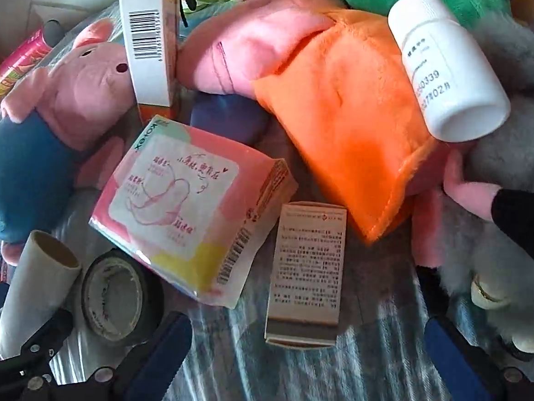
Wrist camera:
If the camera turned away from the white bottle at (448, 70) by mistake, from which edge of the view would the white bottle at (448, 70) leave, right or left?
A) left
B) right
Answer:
B
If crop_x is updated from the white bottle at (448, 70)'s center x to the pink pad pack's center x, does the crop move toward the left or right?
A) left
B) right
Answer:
A
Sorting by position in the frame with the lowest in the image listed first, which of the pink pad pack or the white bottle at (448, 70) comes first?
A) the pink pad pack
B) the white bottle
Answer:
A
